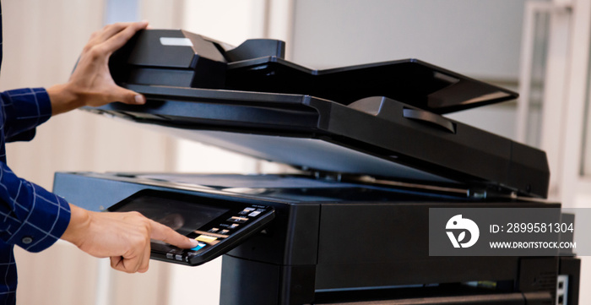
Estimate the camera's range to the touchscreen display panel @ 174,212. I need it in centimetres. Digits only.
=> 131
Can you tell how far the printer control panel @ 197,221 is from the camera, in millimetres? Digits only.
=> 1256
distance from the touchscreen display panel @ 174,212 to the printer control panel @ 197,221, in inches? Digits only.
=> 3
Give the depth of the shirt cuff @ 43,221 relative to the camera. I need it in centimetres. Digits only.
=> 117
